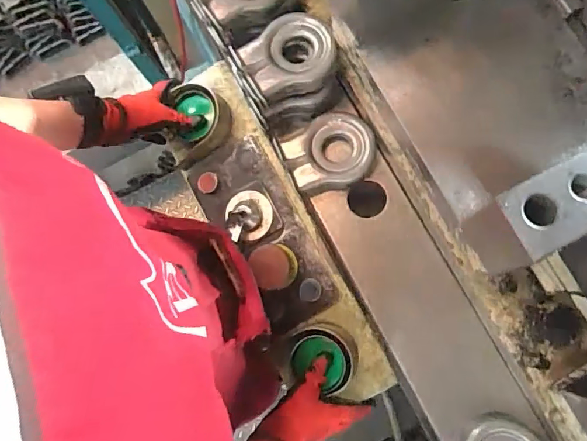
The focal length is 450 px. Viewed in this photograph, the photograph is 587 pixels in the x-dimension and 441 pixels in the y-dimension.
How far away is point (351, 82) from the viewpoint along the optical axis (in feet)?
1.877

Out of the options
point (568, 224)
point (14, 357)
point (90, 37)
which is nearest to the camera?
point (14, 357)

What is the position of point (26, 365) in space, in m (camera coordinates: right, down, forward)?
(-0.125, 0.068, 0.223)

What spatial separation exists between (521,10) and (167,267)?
45.6 cm

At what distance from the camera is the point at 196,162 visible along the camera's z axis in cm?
64.1

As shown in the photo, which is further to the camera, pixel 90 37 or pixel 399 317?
pixel 90 37

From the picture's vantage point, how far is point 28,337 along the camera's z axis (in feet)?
0.756

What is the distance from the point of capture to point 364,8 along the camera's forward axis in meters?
0.532

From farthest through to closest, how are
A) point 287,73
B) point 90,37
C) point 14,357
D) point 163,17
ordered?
point 163,17 → point 90,37 → point 287,73 → point 14,357

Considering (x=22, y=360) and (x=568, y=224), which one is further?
(x=568, y=224)

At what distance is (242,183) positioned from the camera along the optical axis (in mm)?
623

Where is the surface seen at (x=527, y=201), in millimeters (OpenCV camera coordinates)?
(181, -15, 339)

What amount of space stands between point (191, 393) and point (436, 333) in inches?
14.38

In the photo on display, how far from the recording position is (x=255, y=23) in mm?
583

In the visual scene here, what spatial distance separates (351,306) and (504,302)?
0.598 ft

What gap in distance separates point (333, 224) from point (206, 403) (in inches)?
13.02

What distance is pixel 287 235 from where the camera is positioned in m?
0.599

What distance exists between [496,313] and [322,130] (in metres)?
0.306

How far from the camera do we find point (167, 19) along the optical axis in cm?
155.4

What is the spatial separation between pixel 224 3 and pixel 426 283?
0.420 metres

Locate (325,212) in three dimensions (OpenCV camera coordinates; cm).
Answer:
(4.2, -1.1, 58.5)

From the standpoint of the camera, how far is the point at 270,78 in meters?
0.536
